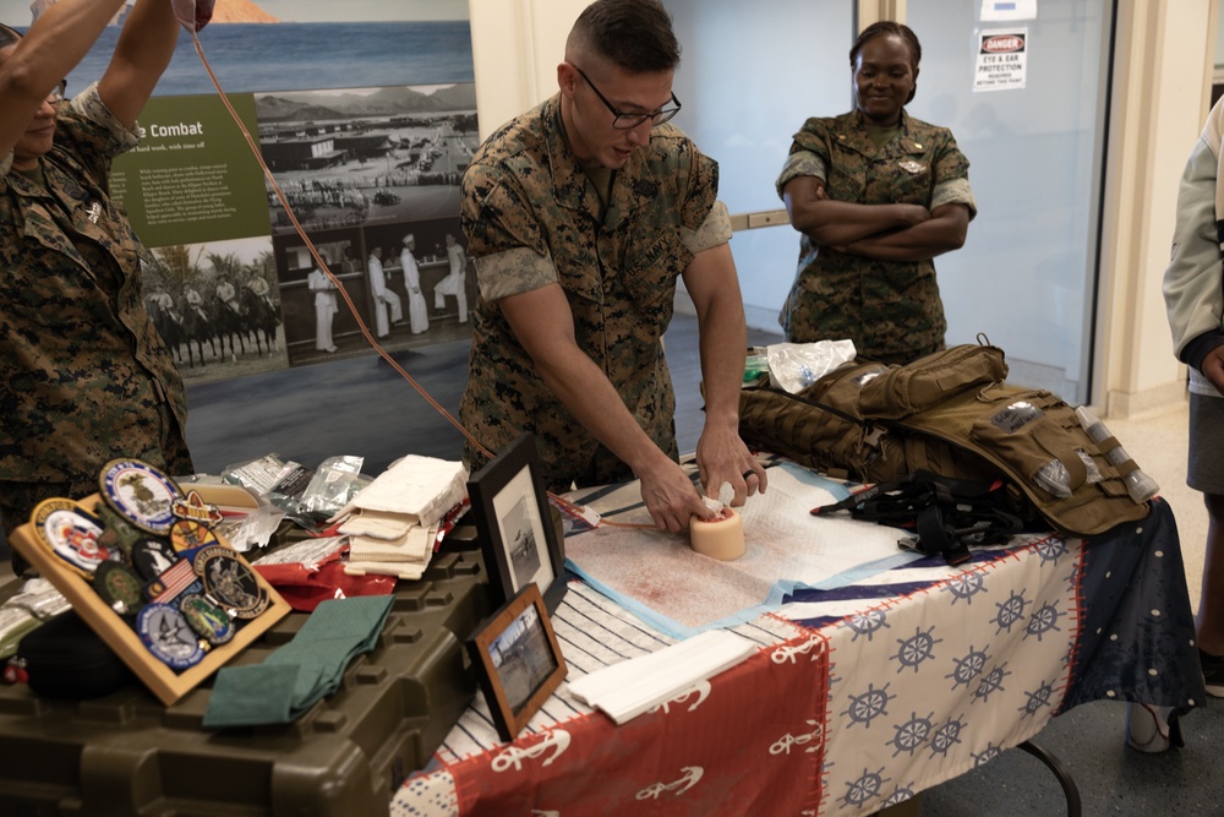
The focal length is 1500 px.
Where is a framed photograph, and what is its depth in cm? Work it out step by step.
Position in the image: (518, 526)
Edge pixels: (503, 450), (550, 613)
Size in pixels = √((550 − 503)² + (613 − 450)²) = 170 px
Physical size ≈ 22.6 cm
Depth = focal length × physical size ÷ size in pixels = 1500 × 22.6 ÷ 170 = 199.4 cm
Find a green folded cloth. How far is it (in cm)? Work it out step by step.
Position in the image: (298, 666)
Edge pixels: (207, 728), (393, 600)
Size in pixels = √((393 − 207)² + (728 − 600)²) = 226 px
Physical size ≈ 25.3 cm
Depth = focal length × physical size ÷ size in pixels = 1500 × 25.3 ÷ 226 = 167.9 cm
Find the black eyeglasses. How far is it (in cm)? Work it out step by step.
Position in the image: (632, 118)
Edge pixels: (570, 64), (670, 120)
Size in pixels = √((670 − 570)² + (120 − 64)²) = 115 px
Physical size ≈ 17.2 cm
Depth = focal length × physical size ÷ size in pixels = 1500 × 17.2 ÷ 115 = 224.3 cm
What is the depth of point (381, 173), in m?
3.354
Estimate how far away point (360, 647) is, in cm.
175.6
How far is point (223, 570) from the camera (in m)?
1.842
